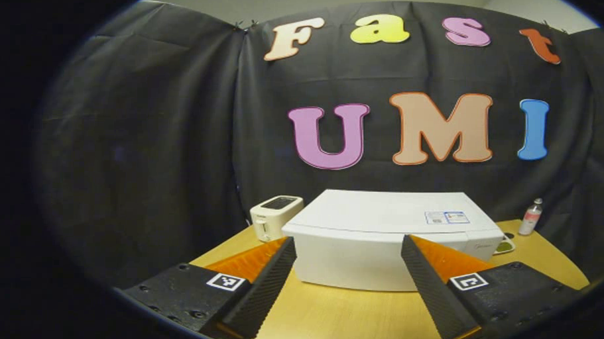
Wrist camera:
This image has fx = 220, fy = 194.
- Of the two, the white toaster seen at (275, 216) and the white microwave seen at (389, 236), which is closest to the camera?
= white microwave
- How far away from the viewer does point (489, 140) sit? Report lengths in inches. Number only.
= 19.0
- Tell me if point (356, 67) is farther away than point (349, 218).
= Yes
